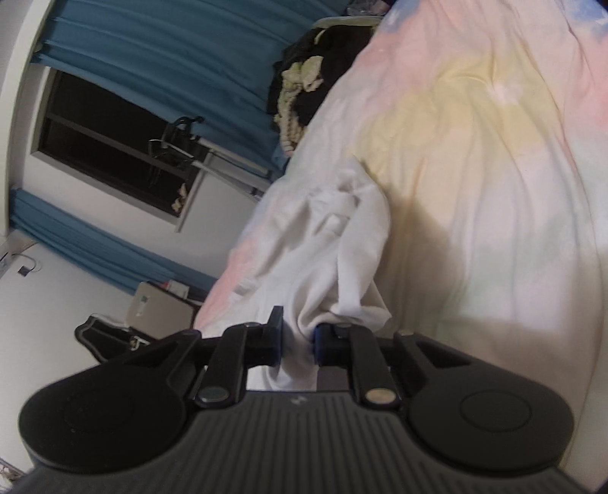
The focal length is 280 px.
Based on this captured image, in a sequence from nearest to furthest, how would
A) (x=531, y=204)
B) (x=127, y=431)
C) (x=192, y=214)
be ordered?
1. (x=127, y=431)
2. (x=531, y=204)
3. (x=192, y=214)

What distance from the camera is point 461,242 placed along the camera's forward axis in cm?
19.2

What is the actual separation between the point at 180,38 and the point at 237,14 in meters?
0.345

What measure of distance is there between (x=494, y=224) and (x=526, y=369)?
106 millimetres

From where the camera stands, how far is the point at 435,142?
25.7 cm

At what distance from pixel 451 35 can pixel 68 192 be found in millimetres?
2332

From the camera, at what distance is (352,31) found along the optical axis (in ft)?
3.083

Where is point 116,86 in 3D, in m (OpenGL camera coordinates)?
(-1.032, 0.904, -1.179)

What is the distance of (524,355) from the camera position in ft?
0.379

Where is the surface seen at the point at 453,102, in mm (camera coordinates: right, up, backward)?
(175, 161, -254)

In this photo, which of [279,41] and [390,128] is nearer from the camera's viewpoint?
[390,128]

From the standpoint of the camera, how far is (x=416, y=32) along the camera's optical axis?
1.168 feet

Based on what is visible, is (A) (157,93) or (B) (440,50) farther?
(A) (157,93)

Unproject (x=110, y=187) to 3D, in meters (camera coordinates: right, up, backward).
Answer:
(-1.358, 0.422, -1.706)

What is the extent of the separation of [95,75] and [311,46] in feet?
4.114

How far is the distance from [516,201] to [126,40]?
6.083ft

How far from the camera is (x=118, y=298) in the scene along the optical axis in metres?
1.866

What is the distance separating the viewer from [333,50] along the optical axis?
3.144 ft

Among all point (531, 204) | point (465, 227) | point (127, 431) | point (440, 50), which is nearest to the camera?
point (127, 431)

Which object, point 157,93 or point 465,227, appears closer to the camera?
point 465,227

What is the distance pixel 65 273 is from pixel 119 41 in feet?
5.618

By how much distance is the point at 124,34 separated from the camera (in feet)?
3.448

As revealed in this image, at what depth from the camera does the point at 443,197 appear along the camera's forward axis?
222mm
